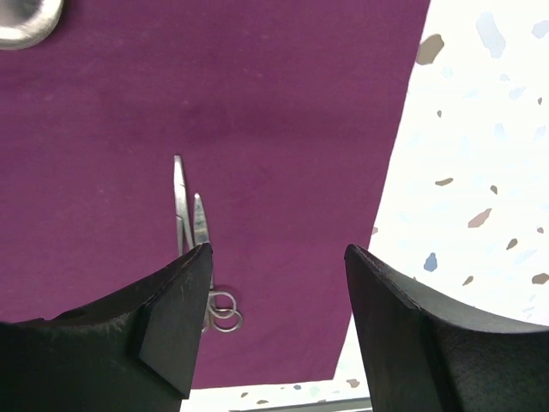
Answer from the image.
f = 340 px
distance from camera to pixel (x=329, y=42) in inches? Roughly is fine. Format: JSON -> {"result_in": 8}
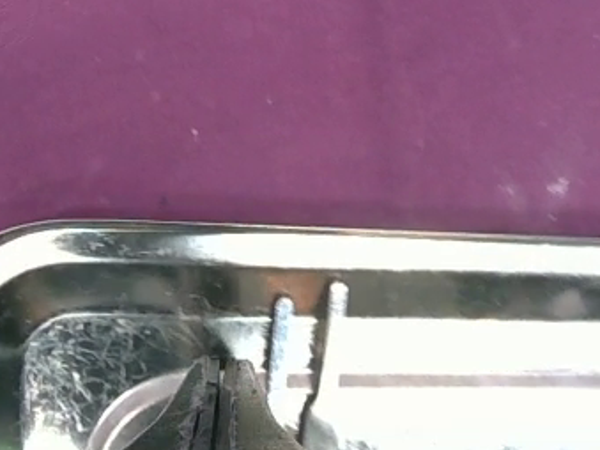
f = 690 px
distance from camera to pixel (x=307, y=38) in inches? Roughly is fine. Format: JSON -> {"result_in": 6}
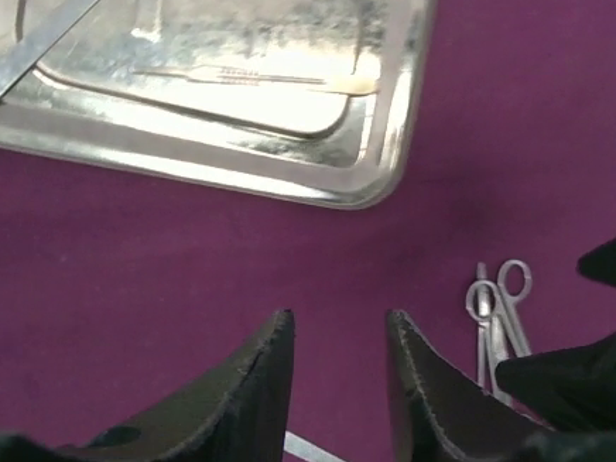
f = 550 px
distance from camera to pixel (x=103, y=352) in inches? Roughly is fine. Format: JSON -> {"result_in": 12}
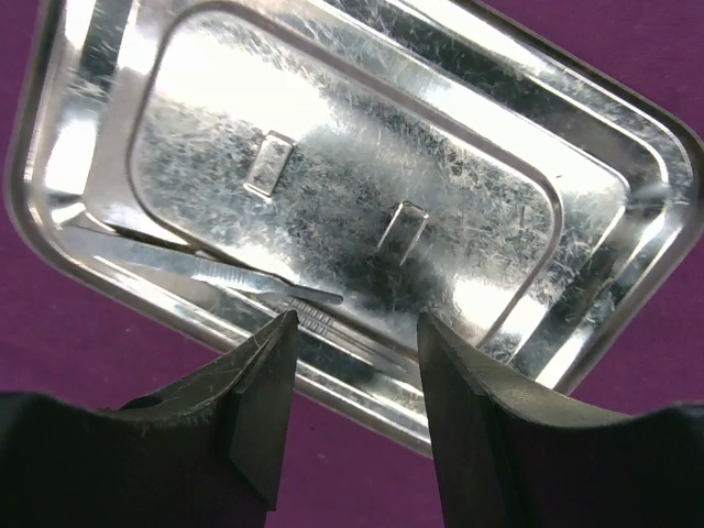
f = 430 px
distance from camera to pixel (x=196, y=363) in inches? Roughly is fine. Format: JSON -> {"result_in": 8}
